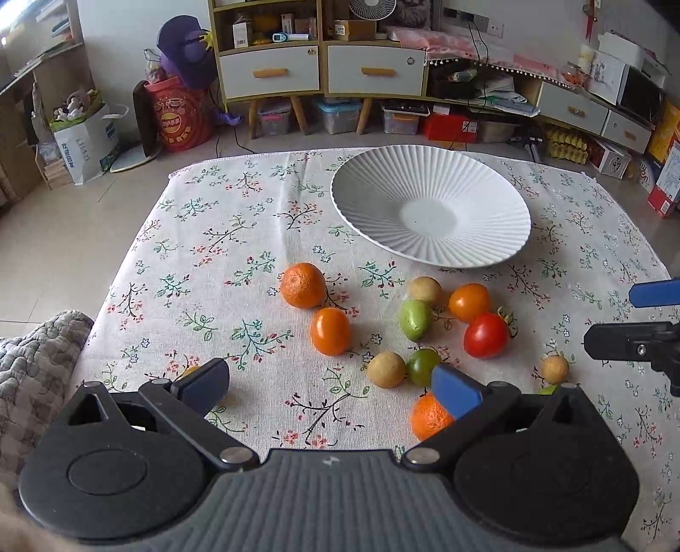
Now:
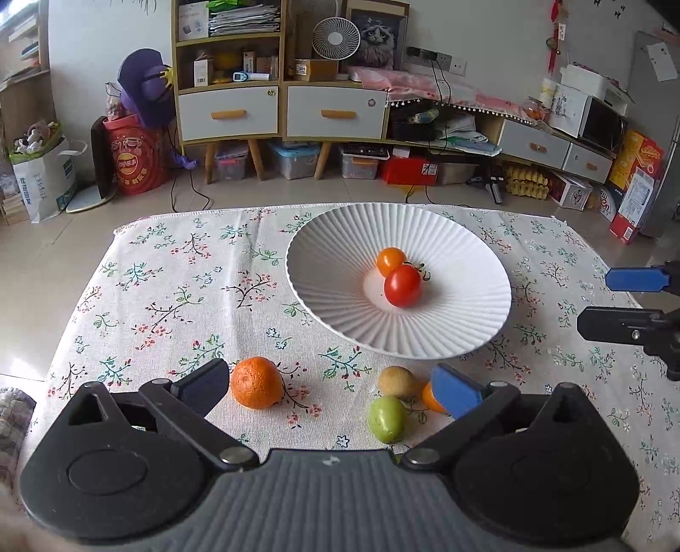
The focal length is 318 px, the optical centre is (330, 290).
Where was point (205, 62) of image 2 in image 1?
[244, 25]
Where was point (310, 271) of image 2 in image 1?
[352, 198]
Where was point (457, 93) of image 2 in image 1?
[494, 54]
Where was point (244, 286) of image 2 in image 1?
[293, 213]
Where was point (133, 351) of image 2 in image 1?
[192, 268]
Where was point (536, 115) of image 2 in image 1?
[574, 80]
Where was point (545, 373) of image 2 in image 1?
[563, 303]
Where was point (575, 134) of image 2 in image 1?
[613, 101]
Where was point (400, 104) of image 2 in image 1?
[438, 63]
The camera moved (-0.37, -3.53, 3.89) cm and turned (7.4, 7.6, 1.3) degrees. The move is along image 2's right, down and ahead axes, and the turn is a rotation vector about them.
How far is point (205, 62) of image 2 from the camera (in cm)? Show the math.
Same point in image 1: (244, 25)
Lens distortion: too large to triangulate
Depth by eye ~ 81.2 cm
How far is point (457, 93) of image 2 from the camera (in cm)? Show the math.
Same point in image 1: (494, 54)
Lens distortion: too large to triangulate
Depth by eye ~ 99.4 cm
